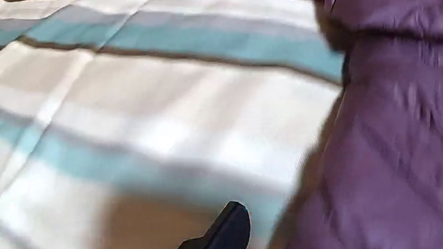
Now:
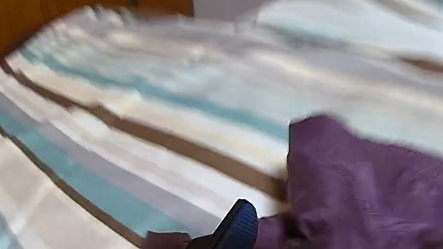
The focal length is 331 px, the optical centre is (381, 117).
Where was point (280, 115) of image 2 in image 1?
out of view
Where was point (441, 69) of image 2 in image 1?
out of view
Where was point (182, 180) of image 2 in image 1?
[270, 10]
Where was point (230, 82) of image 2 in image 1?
out of view
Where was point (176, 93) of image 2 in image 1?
out of view
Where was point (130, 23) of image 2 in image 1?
out of view
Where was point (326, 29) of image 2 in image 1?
out of view
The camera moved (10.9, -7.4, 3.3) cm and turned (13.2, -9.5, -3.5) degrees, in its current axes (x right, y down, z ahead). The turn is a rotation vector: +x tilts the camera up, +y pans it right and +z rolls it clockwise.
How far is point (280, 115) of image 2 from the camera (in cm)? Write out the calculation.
Same point in image 1: out of view, so can't triangulate
Depth by eye ~ 28.1 cm
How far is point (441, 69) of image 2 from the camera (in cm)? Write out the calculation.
Same point in image 1: out of view, so can't triangulate
Depth by eye ~ 39.0 cm
